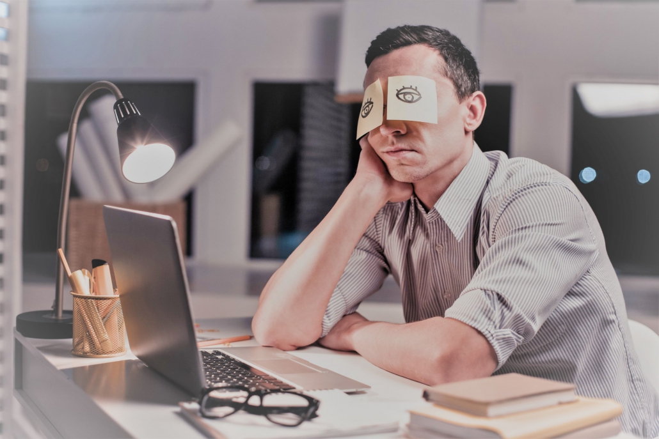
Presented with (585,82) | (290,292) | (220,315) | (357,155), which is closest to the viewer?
(290,292)

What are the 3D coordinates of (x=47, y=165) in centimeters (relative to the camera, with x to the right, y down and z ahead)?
(-212, -41, 425)

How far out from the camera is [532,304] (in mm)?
892

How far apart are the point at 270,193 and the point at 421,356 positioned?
336cm

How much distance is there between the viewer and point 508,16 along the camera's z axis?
12.5ft

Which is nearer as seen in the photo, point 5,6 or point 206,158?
point 5,6

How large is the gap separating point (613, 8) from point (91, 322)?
3.91 meters

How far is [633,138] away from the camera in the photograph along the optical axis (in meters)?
3.80

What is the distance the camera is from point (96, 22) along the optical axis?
417 centimetres

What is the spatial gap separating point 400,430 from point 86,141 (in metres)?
3.32

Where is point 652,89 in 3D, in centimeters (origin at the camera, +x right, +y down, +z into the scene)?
(216, -87, 379)

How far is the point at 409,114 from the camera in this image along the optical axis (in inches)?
44.7

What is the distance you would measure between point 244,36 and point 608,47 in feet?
8.15

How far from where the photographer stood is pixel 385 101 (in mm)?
1170

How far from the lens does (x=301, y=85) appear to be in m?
4.10

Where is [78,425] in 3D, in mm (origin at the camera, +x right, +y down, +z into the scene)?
(-366, 300, 828)

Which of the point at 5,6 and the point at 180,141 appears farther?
the point at 180,141

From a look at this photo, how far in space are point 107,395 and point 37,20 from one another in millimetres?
4269

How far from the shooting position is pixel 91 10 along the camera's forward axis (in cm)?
417

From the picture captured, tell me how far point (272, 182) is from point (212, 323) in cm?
287

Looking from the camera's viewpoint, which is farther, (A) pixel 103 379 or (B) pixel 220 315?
(B) pixel 220 315

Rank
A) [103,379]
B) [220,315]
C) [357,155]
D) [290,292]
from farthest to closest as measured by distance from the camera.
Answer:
[220,315] > [357,155] > [290,292] > [103,379]

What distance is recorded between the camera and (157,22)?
4109 millimetres
